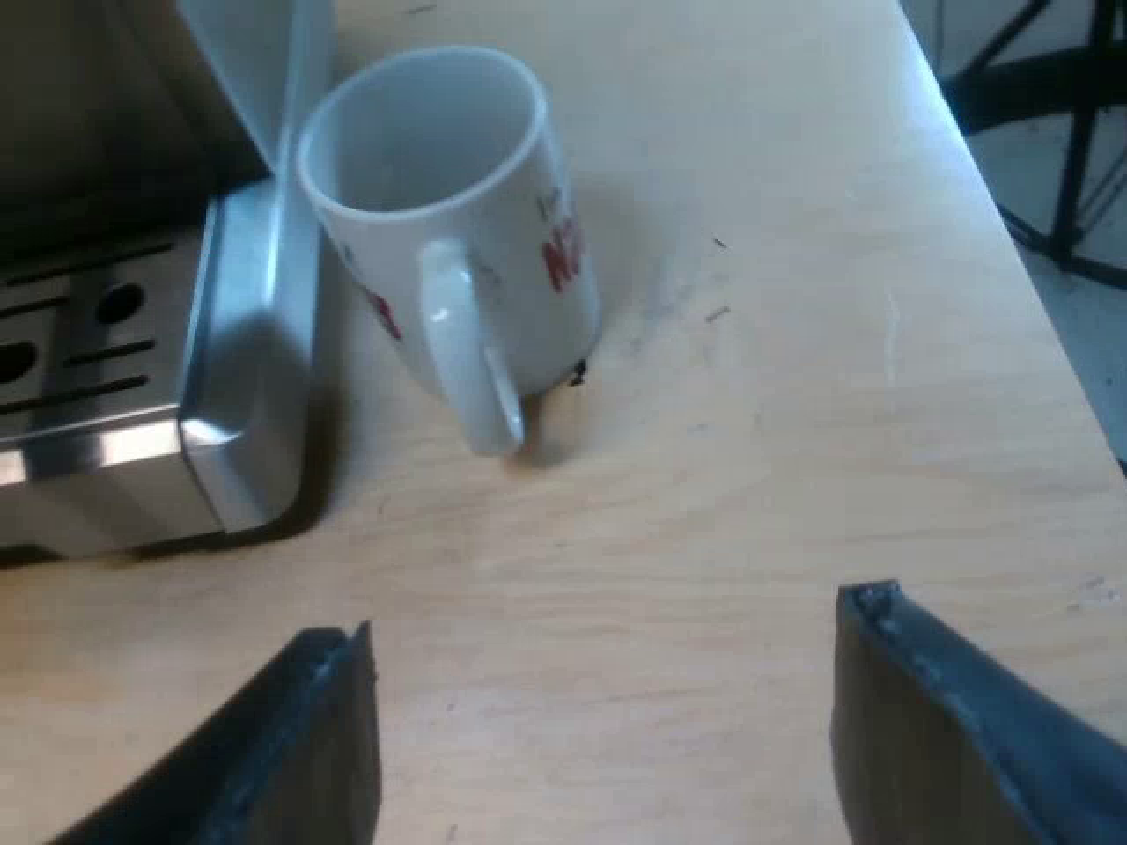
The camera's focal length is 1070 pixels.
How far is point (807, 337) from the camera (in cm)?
38.3
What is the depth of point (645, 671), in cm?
32.3
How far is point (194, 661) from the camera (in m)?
0.357
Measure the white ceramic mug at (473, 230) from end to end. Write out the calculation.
Physical span ≈ 12.4 cm
Edge pixels: (380, 62), (557, 382)
Apparent span = √((557 - 380)² + (382 - 62)²) = 366 px
